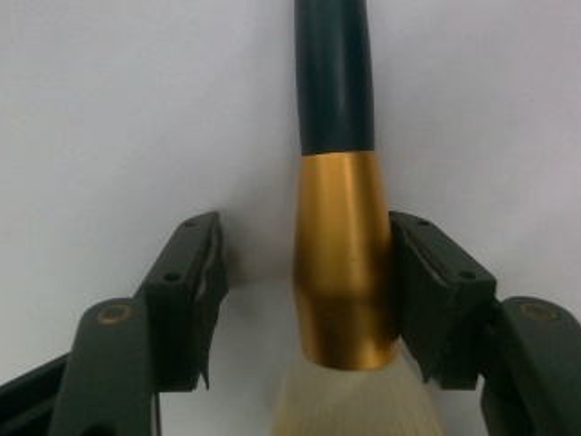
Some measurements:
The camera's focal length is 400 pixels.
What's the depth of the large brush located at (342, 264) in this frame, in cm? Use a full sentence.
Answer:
The depth of the large brush located at (342, 264) is 7 cm.
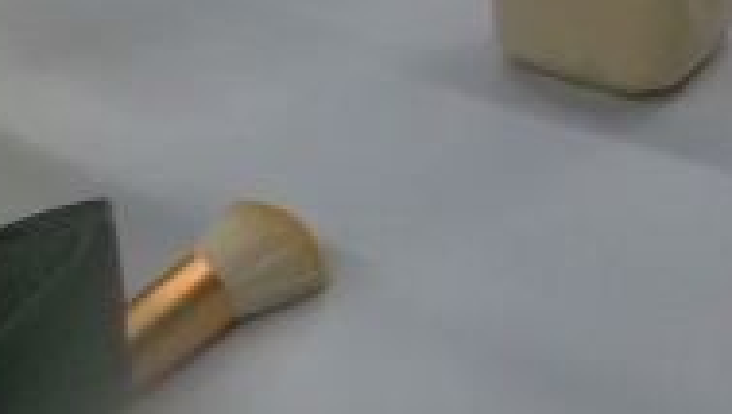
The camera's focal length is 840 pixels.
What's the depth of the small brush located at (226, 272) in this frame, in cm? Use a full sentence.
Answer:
The depth of the small brush located at (226, 272) is 23 cm.
